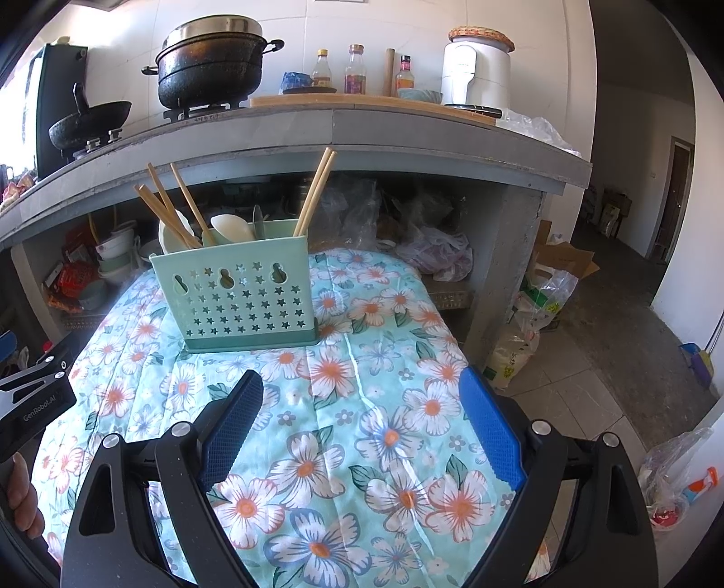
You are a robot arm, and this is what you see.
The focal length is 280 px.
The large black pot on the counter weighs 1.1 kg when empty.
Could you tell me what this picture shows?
A robot gripper reaches over a flower-patterned cloth toward a green holder of chopsticks and spoons, with a kitchen counter of pots and bottles behind it.
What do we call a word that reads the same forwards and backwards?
A word that reads the same in both directions is called a palindrome.
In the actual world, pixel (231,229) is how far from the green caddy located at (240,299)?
8.0 centimetres.
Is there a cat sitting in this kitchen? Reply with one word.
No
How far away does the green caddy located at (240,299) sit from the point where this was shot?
29.5 centimetres.
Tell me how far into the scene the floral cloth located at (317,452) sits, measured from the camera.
22.4 centimetres.
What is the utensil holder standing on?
It is standing on a surface covered with a light blue floral cloth.
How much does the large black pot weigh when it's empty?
The large black pot weighs 1.1 kg when empty.
